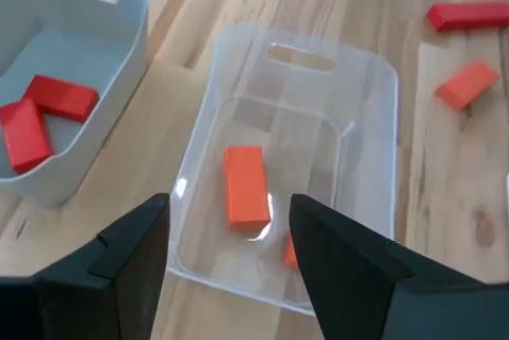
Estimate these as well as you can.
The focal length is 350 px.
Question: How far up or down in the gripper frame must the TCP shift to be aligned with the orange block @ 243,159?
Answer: Down: 0.043 m

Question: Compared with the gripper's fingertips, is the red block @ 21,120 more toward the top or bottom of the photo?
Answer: Top

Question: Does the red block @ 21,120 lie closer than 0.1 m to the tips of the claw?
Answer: No

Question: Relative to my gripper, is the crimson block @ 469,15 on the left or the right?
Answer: Right

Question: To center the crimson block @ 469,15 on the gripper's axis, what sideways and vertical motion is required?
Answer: Right: 0.288 m, then up: 0.068 m

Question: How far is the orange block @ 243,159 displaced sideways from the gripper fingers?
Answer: Right: 0.019 m

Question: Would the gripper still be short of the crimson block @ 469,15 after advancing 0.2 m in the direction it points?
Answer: Yes

